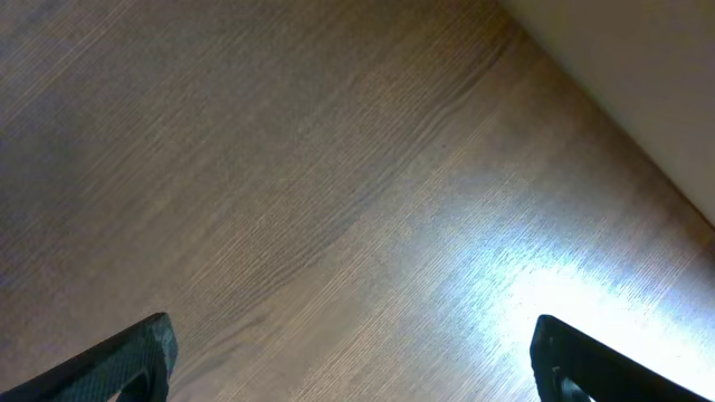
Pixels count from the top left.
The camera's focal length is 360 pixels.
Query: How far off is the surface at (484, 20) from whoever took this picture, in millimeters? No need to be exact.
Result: 353 millimeters
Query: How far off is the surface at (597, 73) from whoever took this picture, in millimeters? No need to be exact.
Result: 334 millimeters
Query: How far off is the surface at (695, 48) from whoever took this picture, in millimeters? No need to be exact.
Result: 249 millimeters
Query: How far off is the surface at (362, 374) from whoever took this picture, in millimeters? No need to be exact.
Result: 337 millimeters
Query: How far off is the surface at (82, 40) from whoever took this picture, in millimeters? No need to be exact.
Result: 309 millimeters
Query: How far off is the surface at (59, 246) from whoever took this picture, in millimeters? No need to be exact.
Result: 307 millimeters
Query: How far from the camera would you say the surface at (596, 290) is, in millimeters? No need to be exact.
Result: 366 millimeters
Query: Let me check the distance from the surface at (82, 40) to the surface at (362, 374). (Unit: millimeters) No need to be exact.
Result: 387 millimeters
